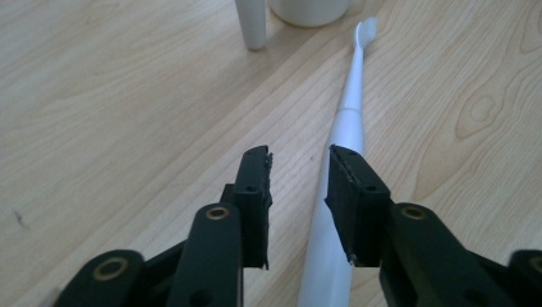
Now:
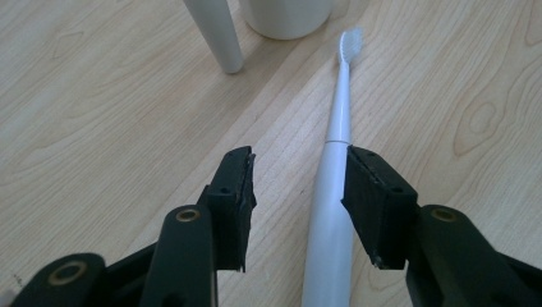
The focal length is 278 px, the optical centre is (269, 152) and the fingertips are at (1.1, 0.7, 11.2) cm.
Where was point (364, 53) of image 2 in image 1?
[377, 44]
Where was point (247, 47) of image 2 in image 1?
[270, 30]
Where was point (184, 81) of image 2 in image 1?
[208, 53]
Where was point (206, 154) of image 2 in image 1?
[222, 116]
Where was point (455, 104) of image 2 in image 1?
[458, 94]
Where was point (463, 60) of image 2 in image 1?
[465, 59]
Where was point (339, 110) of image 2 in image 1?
[353, 85]
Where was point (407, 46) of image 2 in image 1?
[415, 43]
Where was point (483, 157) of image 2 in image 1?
[483, 142]
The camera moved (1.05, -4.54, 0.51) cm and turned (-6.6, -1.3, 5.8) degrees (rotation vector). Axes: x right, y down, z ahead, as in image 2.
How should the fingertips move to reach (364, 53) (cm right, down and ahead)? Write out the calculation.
In image 1: (377, 44)
Lens distortion: small
With the camera's turn undone = (377, 44) rotated by (6.6, 1.3, -5.8) degrees = (377, -8)
Shift in y = -8 - 53 = -61 px
Pixels from centre = -8 - 152 = -160 px
Depth = (focal length · move down - pixels from centre · move ahead) / shift = (278 · (-4.54) - (-160) · 0.51) / (-61) = (-1262.12 - (-81.6)) / (-61) = -1180.52 / (-61) = 19.4 cm
Right of the camera ≈ 6.7 cm
Down from the camera ≈ -7.0 cm
Offset = (right, down, depth) - fingertips = (6.7, -7.0, 19.4) - (1.1, 0.7, 11.2) = (5.6, -7.7, 8.2) cm
If I closed now, would that point be between the fingertips? no
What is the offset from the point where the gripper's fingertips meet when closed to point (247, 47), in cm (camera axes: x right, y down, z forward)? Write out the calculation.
In image 1: (270, 30)
Lens distortion: small
With the camera's turn undone = (270, 30) rotated by (6.6, 1.3, -5.8) degrees = (262, -10)
Shift in y = -10 - 47 = -57 px
Pixels from centre = -10 - 152 = -162 px
Depth = (focal length · move down - pixels from centre · move ahead) / shift = (278 · (-4.54) - (-162) · 0.51) / (-57) = (-1262.12 - (-82.62)) / (-57) = -1179.5 / (-57) = 20.7 cm
Right of the camera = (x - centre x) · depth / focal length = (247 - 269) · 20.7 / 278 = -1.6 cm
Down from the camera = (y - centre y) · depth / focal length = (47 - 152) · 20.7 / 278 = -7.8 cm
Offset = (right, down, depth) - fingertips = (-1.6, -7.8, 20.7) - (1.1, 0.7, 11.2) = (-2.7, -8.5, 9.5) cm
If I closed now, would that point be between the fingertips? no
